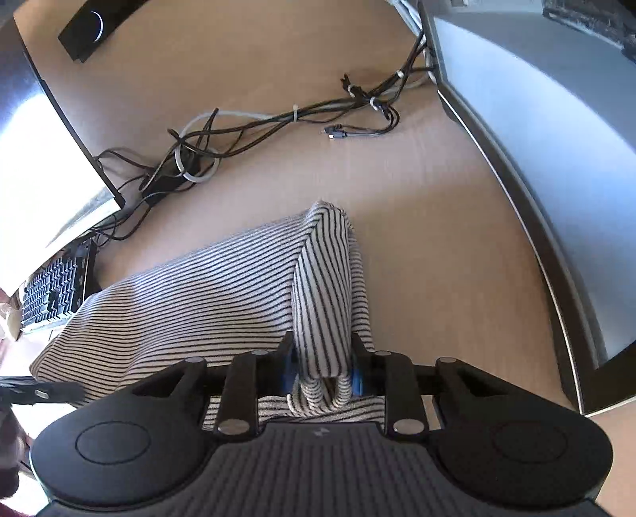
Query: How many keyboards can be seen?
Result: One keyboard can be seen.
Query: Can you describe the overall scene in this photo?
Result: A black two-fingered gripper is seen from above a tan surface, with a striped cloth at its fingertips. A bundle of dark and light cables runs across the surface, with a bright screen and a black keyboard on the left. A large grey panel with a dark border fills much of the right side.
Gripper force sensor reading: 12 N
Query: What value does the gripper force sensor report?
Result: 12 N
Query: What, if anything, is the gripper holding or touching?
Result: It is gripping a black-and-white striped cloth.
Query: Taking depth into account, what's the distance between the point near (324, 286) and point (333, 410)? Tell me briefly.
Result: Looks like 5.5 centimetres.
